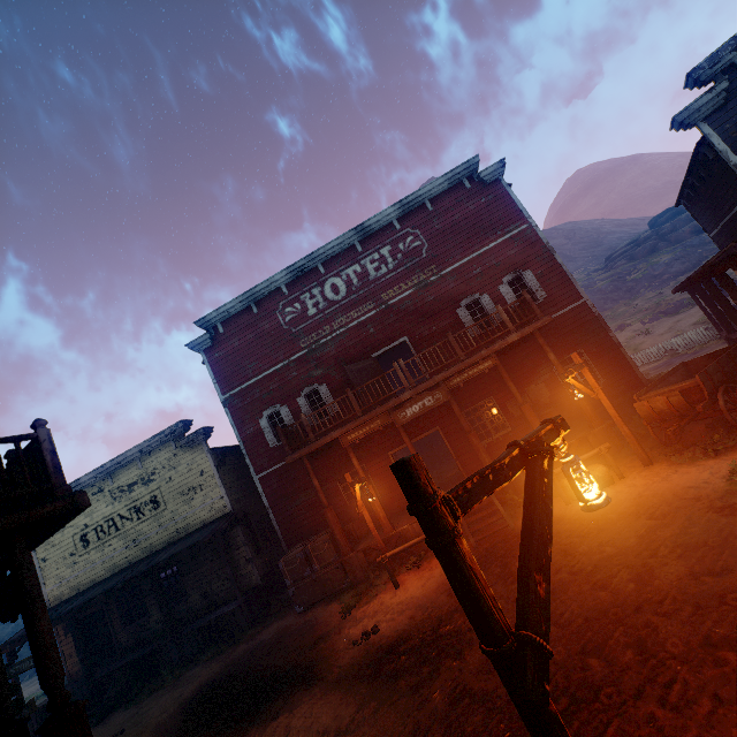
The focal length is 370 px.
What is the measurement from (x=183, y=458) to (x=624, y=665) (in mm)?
17088

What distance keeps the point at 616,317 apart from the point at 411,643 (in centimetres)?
4538

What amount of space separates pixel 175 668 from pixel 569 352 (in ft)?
60.8

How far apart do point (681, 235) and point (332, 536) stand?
59.1m

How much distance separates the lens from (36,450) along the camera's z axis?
503cm

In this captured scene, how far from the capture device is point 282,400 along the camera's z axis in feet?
54.6

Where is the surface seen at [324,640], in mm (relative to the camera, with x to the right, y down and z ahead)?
(-1133, 6958, 9414)

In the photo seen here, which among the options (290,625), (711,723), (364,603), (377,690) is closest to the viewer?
(711,723)

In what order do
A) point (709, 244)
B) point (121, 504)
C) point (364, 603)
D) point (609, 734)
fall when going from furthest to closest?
1. point (709, 244)
2. point (121, 504)
3. point (364, 603)
4. point (609, 734)

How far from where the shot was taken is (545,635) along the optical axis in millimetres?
2018

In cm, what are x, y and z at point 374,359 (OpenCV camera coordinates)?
(28, -38, 1602)

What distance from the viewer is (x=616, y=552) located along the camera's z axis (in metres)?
6.63

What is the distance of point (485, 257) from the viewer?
52.5 feet

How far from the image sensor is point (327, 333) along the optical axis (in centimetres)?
1675

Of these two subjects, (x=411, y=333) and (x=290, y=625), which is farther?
(x=411, y=333)

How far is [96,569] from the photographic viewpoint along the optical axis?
55.4 ft

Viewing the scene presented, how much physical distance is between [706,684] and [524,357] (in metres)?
12.4

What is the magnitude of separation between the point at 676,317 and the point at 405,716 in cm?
3789

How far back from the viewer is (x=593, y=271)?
57812 millimetres

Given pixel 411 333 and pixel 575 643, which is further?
pixel 411 333

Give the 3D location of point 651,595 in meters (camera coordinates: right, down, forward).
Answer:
(3.99, 3.21, 5.20)

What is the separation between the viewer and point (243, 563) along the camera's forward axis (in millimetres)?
15773

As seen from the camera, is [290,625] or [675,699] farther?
[290,625]
